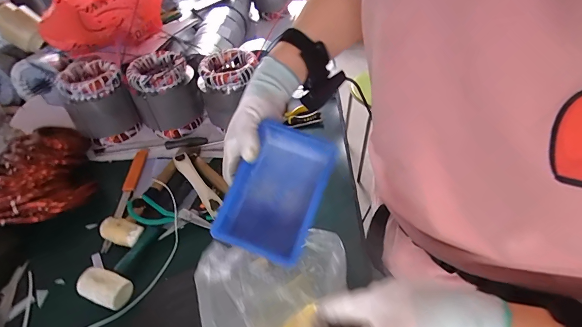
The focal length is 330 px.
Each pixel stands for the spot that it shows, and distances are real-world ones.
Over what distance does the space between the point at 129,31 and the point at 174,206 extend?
578 mm

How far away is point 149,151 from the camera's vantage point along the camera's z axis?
2.734 feet

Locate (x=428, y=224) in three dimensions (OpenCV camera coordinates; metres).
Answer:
(0.140, 0.062, 0.338)

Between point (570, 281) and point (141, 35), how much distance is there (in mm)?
1104

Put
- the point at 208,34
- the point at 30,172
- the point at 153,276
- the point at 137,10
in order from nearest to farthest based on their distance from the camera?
the point at 153,276 < the point at 30,172 < the point at 137,10 < the point at 208,34

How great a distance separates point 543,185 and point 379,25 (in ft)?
0.558

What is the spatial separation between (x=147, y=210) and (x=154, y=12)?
63.1 cm

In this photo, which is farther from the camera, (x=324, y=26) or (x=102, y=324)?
(x=102, y=324)

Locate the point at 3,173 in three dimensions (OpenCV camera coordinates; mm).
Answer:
(-621, 21, 719)

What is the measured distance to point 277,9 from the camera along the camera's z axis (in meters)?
1.419

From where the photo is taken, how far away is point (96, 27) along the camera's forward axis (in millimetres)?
876

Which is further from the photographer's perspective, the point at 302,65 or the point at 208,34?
the point at 208,34

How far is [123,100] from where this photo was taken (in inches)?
33.05

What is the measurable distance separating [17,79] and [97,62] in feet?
1.169

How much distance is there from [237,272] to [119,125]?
0.671 metres

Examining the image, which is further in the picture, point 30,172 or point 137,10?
point 137,10

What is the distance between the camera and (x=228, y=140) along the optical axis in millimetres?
413

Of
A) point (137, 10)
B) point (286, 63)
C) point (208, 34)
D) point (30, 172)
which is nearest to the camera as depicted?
point (286, 63)

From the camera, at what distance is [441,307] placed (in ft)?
0.866

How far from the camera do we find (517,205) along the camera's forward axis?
0.708 feet

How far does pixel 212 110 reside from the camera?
2.560 ft

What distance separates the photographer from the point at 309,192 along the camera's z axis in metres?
0.412

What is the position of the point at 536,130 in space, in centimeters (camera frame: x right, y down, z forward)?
(14.2, -1.9, 19.2)
